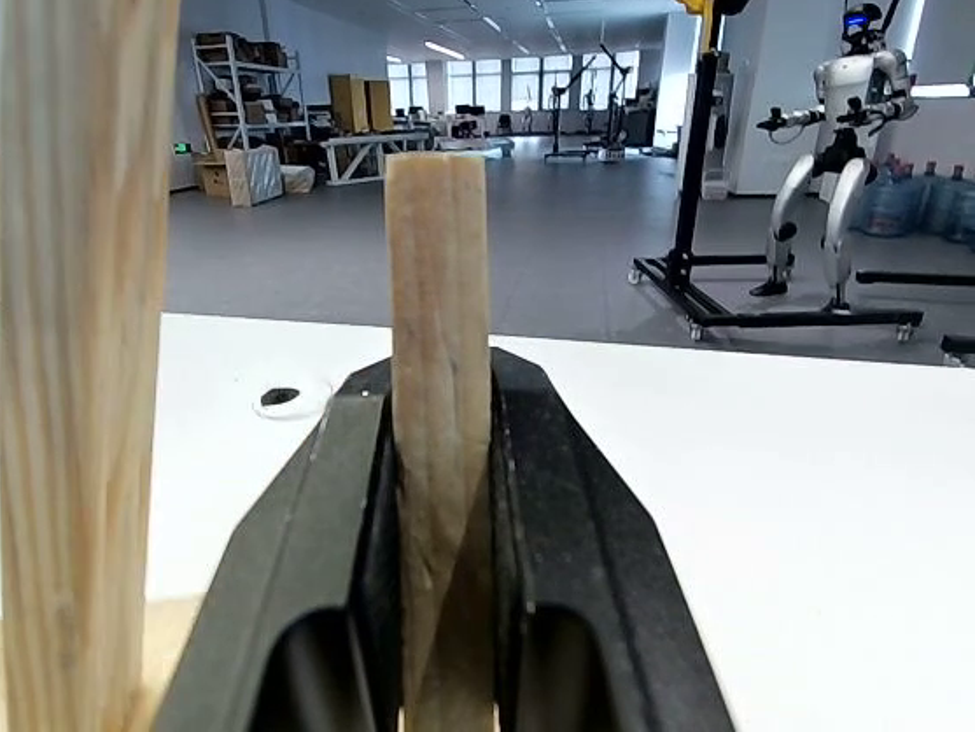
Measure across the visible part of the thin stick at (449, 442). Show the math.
True size ≈ 1.2 cm
Opposite edges: (398, 444), (489, 441)
Size in the image = √((489 − 398)² + (444 − 441)²) = 91 px
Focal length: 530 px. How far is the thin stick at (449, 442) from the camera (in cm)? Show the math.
Distance from the camera = focal length × true size ÷ size in the image = 530 × 1.2 ÷ 91 = 7.0 cm
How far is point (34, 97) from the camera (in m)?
0.089
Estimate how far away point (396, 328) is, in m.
0.070
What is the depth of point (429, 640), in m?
0.071
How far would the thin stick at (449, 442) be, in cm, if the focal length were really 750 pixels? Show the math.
Distance from the camera = focal length × true size ÷ size in the image = 750 × 1.2 ÷ 91 = 9.9 cm
